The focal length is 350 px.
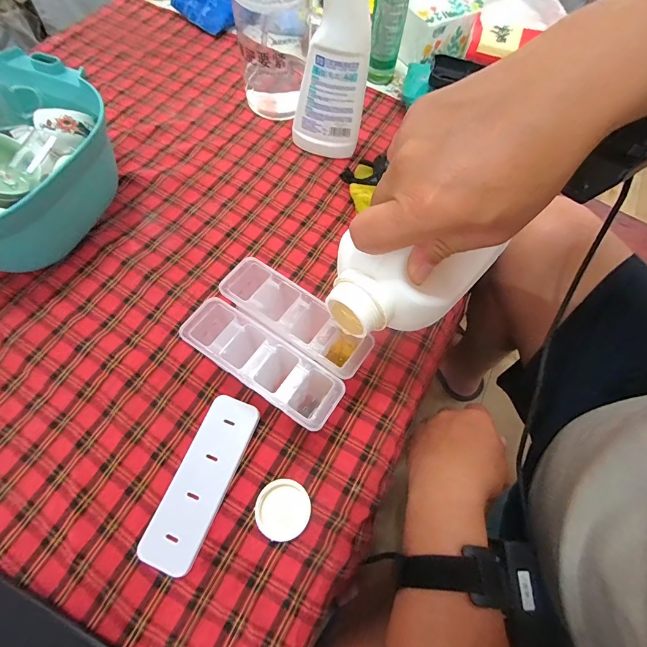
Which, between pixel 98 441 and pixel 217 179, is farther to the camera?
pixel 217 179

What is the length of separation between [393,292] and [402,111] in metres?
0.446

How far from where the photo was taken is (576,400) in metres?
0.480

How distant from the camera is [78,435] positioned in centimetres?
33.0

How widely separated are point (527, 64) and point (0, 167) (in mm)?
479

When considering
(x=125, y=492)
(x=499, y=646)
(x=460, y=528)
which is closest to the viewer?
(x=499, y=646)

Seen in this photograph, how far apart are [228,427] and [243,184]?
319 millimetres

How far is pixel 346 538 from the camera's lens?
12.15 inches

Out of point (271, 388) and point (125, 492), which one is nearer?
point (271, 388)

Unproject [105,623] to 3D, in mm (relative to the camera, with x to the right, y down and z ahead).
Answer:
(-172, 236, 273)

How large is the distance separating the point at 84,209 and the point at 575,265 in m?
0.565

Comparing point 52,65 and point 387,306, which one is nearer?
point 387,306

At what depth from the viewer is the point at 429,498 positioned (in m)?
0.289

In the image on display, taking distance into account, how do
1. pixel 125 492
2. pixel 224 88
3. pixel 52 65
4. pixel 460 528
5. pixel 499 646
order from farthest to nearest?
1. pixel 224 88
2. pixel 52 65
3. pixel 125 492
4. pixel 460 528
5. pixel 499 646

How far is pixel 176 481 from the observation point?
0.311 metres

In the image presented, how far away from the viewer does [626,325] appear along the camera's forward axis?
17.51 inches

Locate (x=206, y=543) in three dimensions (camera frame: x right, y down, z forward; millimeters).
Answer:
(-100, 188, 296)

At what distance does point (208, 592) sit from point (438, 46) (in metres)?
0.772

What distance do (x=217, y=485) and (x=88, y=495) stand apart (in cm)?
11.5

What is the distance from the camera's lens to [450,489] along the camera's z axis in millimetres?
292

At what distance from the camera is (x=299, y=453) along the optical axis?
332 mm

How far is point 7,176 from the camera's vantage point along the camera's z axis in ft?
1.203

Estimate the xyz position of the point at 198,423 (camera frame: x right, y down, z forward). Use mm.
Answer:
(-123, 98, 341)
